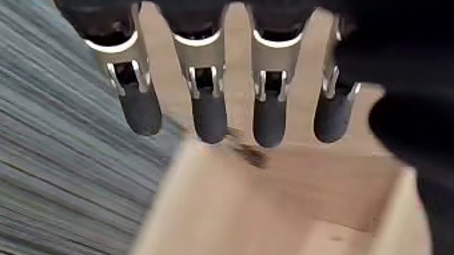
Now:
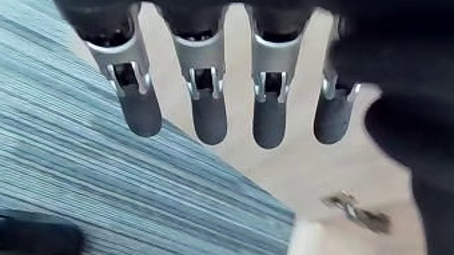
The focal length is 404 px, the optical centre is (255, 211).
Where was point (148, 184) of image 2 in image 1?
[35, 61]
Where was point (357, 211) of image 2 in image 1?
[241, 141]
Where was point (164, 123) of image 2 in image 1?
out of view
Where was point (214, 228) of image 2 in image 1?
[102, 123]
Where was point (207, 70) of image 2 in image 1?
on the gripper
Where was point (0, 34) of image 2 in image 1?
out of view
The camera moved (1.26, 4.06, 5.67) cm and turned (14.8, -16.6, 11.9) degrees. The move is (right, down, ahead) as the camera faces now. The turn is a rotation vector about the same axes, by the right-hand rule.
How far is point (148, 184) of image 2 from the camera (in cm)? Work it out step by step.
In image 1: (35, 61)
Lens distortion: small
Without the rotation = (35, 61) rotated by (-14.8, 16.6, -11.9) degrees = (163, 211)
Disparity in y = 211 − 184 = 27 px
Pixels from centre = 211 − 211 = 0 px
Depth = (focal length × move down − pixels from centre × move ahead) ÷ disparity = (404 × 4.06 − 0 × 5.67) ÷ 27 = (1640.24 − 0) ÷ 27 = 1640.24 ÷ 27 = 60.7 cm
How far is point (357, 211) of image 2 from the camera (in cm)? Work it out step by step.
In image 1: (241, 141)
Lens distortion: small
Without the rotation = (241, 141) rotated by (-14.8, 16.6, -11.9) degrees = (356, 238)
Disparity in y = 238 − 211 = 27 px
Pixels from centre = 238 − 211 = 27 px
Depth = (focal length × move down − pixels from centre × move ahead) ÷ disparity = (404 × 4.06 − 27 × 5.67) ÷ 27 = (1640.24 − 153.09) ÷ 27 = 1487.15 ÷ 27 = 55.1 cm
